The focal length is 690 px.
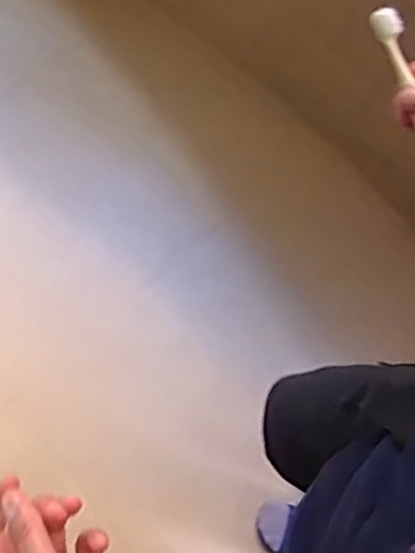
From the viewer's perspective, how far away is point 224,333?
1523mm

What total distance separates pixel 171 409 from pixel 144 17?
0.96 m

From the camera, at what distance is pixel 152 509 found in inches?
52.13

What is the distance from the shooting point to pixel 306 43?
145.9cm

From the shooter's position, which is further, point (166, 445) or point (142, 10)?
point (142, 10)

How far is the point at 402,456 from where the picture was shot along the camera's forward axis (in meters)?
0.43

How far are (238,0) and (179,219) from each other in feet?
1.63

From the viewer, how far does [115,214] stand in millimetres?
1568

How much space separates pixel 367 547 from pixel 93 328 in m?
1.16

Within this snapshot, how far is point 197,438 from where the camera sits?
4.555 ft

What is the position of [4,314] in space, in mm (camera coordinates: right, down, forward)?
(-426, 81, 1441)

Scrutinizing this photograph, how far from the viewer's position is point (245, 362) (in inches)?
59.03

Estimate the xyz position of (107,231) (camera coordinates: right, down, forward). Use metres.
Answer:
(-0.224, -0.102, 1.546)

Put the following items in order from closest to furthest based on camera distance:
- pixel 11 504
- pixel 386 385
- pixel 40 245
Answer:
pixel 11 504, pixel 386 385, pixel 40 245

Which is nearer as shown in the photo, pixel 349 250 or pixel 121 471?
pixel 121 471

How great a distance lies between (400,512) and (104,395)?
1088 mm

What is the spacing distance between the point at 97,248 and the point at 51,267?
0.363 feet

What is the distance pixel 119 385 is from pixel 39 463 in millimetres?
217

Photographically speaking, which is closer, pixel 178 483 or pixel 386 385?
pixel 386 385

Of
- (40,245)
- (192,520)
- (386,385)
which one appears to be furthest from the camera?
(40,245)

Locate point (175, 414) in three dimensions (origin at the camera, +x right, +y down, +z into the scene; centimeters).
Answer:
(-6.6, 27.9, 141.1)

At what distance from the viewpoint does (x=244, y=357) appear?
1503mm

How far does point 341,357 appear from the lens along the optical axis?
1.54m
